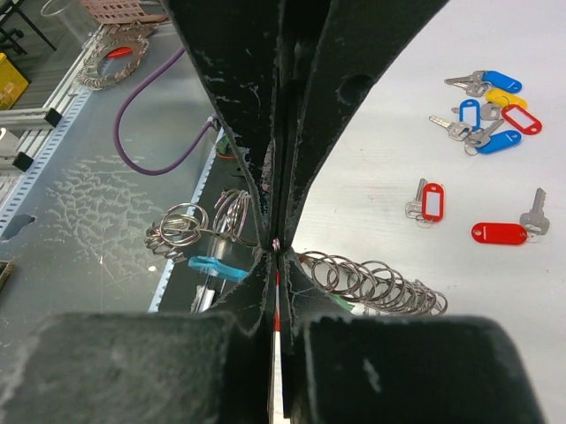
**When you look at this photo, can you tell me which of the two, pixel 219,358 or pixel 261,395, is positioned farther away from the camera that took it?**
Pixel 261,395.

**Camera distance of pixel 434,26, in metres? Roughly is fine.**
Around 0.51 metres.

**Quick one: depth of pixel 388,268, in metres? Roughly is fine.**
Around 0.35 metres.

